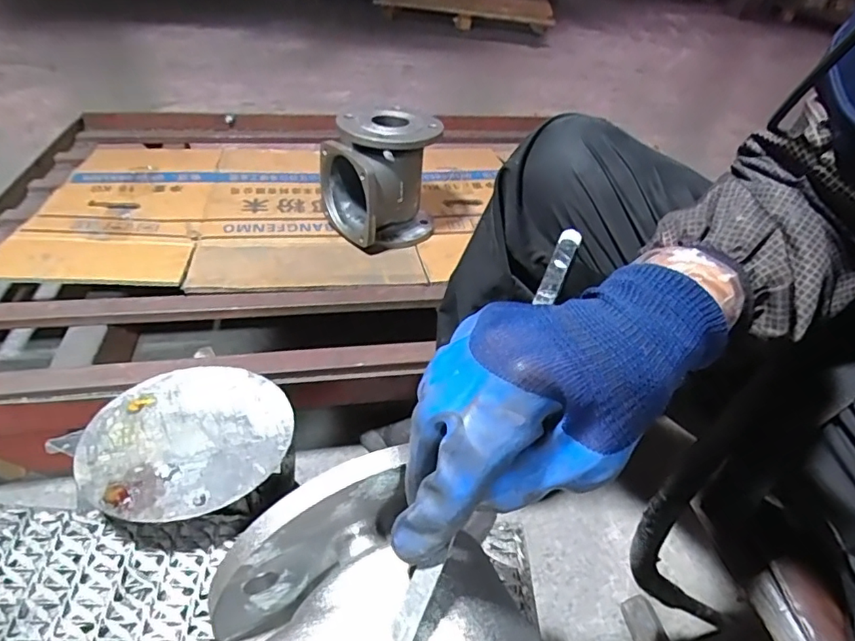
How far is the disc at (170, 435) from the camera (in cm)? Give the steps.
Opposite edges: (74, 480), (292, 408)
Actual size ~ 19.7 cm
Size in the image = sqrt((292 - 74)**2 + (480 - 408)**2) = 230 px
Focal length ~ 530 px
Depth = focal length * actual size / size in the image = 530 * 19.7 / 230 = 45.4 cm
